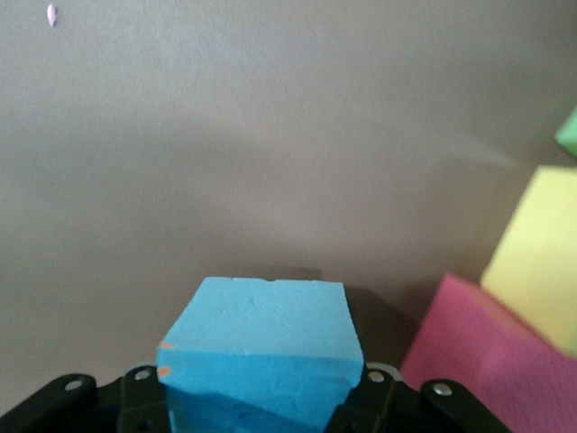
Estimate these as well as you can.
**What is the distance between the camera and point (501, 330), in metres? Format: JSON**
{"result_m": 0.126}

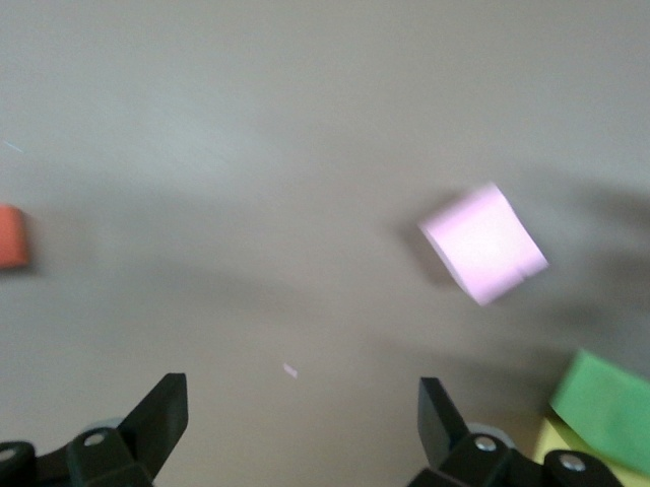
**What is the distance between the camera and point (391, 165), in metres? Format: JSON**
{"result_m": 0.354}

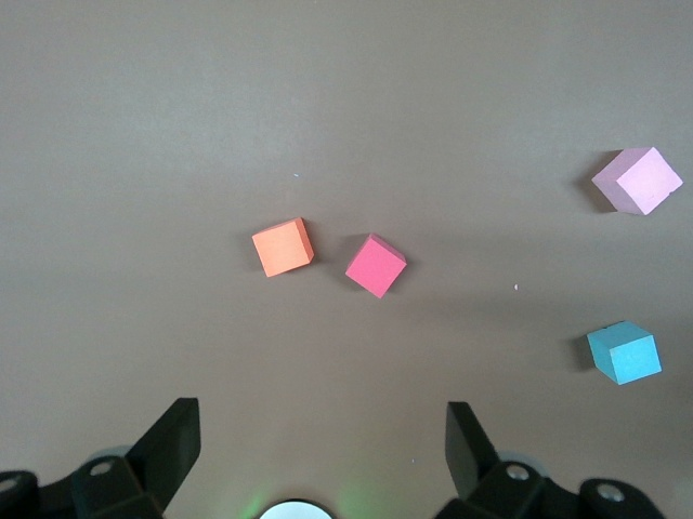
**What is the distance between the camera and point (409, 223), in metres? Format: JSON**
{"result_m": 0.612}

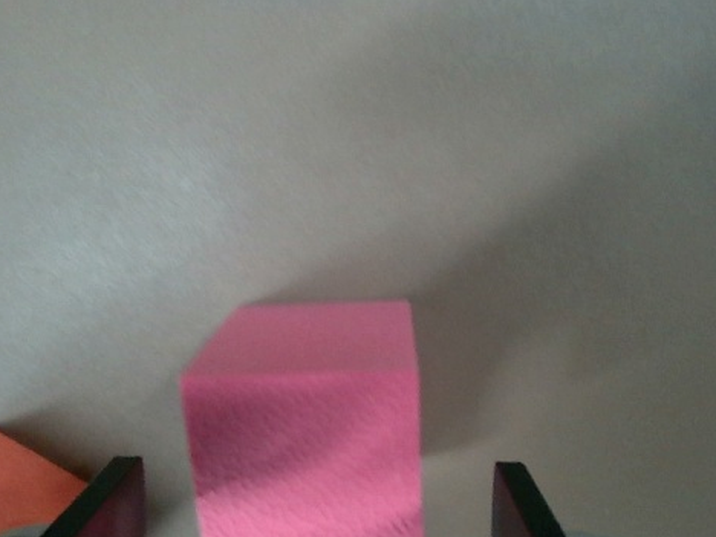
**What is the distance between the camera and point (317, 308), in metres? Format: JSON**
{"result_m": 0.198}

